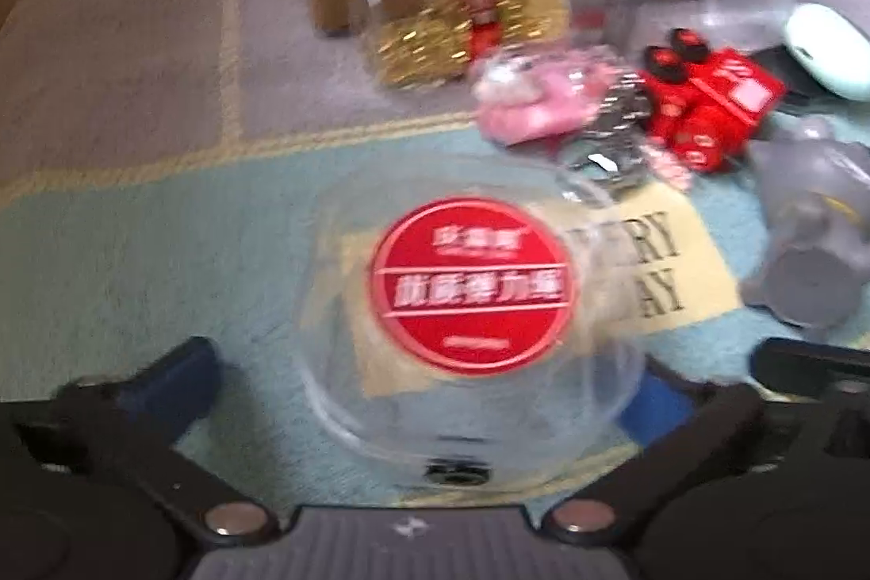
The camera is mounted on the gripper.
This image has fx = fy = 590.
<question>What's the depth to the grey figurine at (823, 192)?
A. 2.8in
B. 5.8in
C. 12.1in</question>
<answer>B</answer>
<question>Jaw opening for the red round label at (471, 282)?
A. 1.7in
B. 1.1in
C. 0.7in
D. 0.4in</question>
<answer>A</answer>
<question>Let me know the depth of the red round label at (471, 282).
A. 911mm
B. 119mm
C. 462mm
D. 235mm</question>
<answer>B</answer>
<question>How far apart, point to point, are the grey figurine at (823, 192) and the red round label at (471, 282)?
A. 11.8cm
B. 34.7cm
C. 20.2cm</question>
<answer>A</answer>
